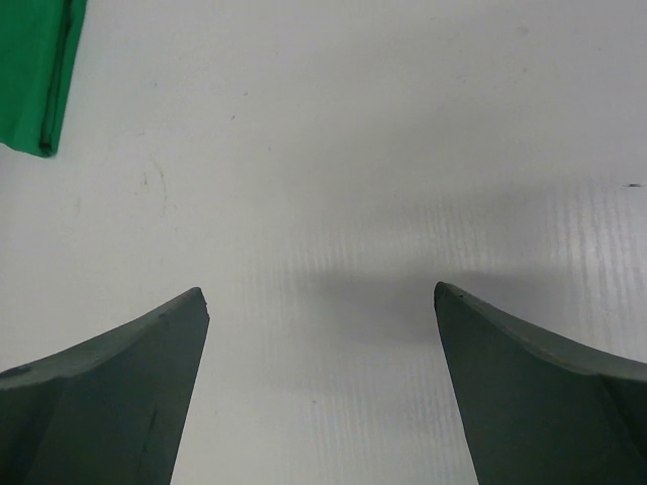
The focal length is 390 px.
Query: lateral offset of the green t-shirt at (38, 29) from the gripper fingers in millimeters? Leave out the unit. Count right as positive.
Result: -225
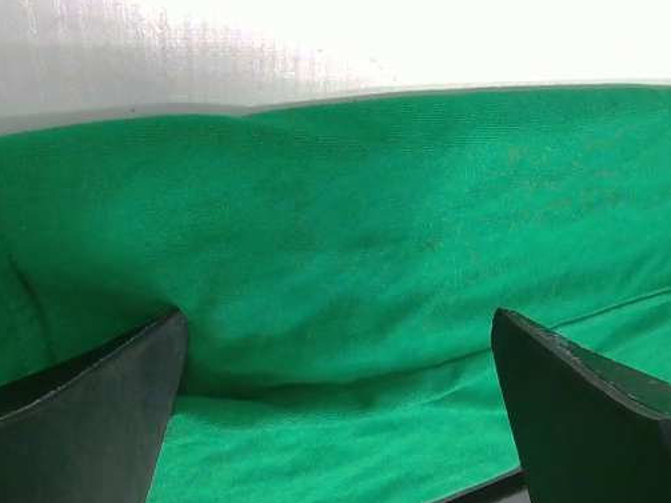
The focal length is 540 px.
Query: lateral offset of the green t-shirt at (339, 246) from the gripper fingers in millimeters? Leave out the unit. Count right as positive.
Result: 5
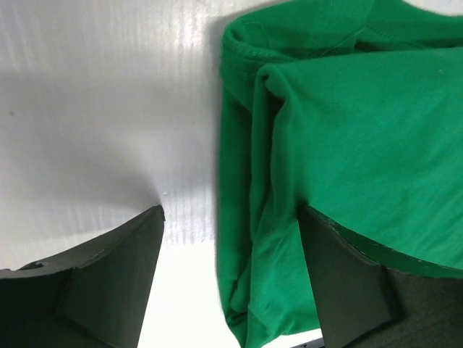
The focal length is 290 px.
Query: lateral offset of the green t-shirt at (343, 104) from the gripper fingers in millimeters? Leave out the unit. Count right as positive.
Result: 53
